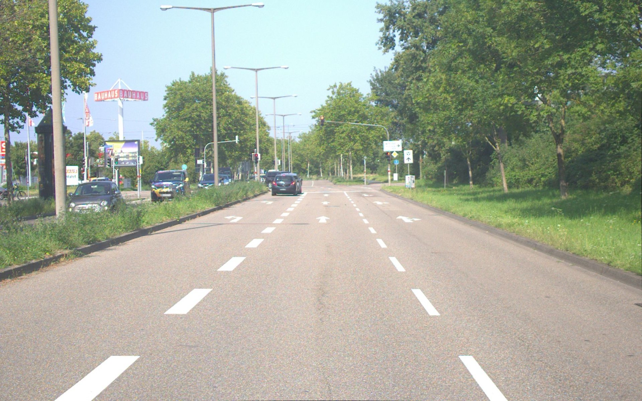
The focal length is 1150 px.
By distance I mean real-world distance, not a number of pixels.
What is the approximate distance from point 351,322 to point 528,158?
190 ft

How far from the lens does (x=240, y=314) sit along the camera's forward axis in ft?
43.0

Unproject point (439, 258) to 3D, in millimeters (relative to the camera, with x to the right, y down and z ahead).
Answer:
(2328, 1184, 22172)

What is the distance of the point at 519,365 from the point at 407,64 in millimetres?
68407

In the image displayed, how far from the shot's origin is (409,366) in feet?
31.4

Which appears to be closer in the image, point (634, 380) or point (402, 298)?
point (634, 380)

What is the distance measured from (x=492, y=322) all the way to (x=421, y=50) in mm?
64804

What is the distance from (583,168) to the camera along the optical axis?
51.7m

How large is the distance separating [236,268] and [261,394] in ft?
36.9

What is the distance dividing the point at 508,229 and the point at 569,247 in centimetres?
765

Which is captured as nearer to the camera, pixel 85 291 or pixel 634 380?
pixel 634 380

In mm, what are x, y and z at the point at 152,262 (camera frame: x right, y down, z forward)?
(-2989, 1178, 20592)

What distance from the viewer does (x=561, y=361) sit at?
9.92 metres

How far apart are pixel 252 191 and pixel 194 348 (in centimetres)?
5321

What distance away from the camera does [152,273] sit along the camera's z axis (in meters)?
18.4

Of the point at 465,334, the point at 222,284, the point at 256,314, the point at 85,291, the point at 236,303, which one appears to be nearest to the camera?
the point at 465,334

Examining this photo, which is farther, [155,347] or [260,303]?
[260,303]

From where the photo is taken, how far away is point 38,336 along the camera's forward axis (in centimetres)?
1127

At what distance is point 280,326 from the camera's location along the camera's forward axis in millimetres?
12198

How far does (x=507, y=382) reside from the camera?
8853 millimetres

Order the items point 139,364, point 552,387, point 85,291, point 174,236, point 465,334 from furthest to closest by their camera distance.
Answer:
1. point 174,236
2. point 85,291
3. point 465,334
4. point 139,364
5. point 552,387

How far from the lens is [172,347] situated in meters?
10.7

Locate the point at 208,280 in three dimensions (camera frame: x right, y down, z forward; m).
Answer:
(-1.68, 1.27, 17.34)
